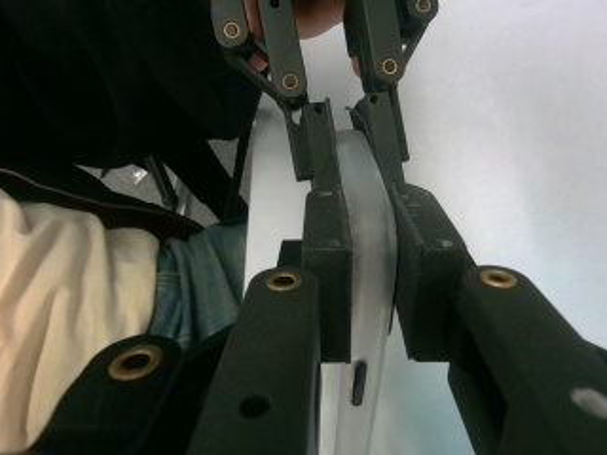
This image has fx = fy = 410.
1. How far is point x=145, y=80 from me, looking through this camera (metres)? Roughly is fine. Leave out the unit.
0.32
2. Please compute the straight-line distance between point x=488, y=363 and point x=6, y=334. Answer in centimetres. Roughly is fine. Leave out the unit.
32
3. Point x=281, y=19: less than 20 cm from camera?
Yes.
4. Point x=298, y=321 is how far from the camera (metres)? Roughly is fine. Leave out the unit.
0.07
